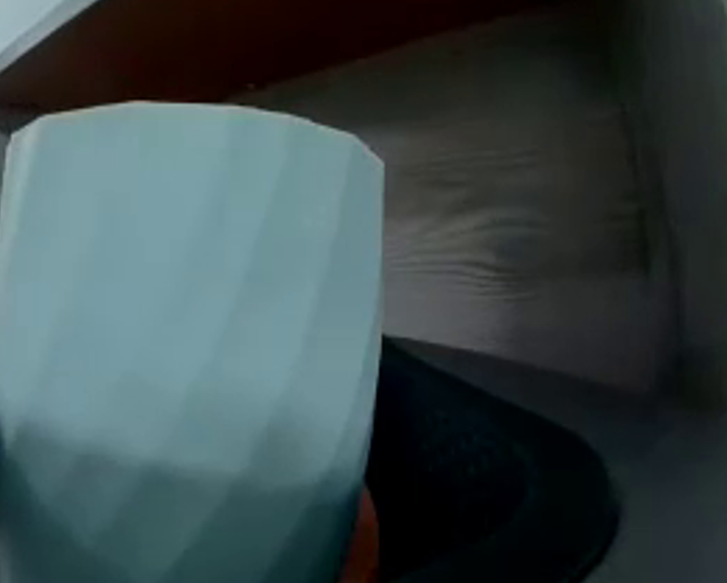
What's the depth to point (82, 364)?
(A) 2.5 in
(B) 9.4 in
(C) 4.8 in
(A) 2.5 in
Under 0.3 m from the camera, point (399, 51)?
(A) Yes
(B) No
(A) Yes
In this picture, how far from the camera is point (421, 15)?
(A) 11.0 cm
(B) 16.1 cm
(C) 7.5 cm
(B) 16.1 cm
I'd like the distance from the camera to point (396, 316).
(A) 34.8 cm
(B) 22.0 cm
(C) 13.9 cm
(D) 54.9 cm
(B) 22.0 cm
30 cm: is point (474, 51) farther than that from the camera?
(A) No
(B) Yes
(A) No
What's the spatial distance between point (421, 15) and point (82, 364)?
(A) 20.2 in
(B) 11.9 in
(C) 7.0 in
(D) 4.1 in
(C) 7.0 in
